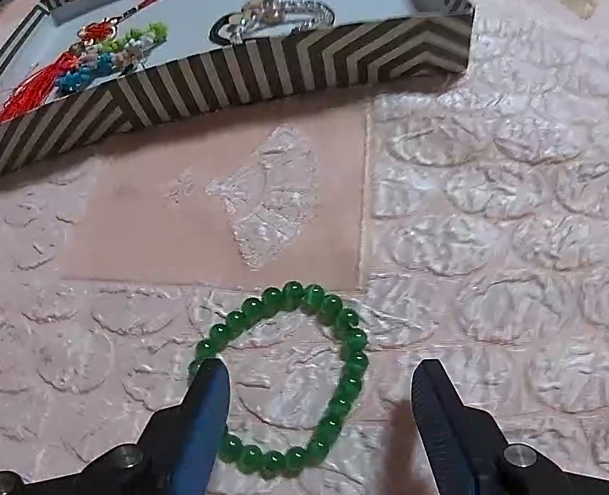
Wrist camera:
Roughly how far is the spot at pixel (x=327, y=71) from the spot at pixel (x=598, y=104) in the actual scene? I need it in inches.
5.6 inches
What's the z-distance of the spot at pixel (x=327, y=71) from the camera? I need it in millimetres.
204 millimetres
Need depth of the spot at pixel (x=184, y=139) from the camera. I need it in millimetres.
214 millimetres
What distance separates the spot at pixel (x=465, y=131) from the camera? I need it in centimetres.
18.5 centimetres
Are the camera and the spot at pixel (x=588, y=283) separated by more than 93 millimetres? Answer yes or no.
Yes
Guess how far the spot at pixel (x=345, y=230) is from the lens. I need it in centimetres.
16.8 centimetres
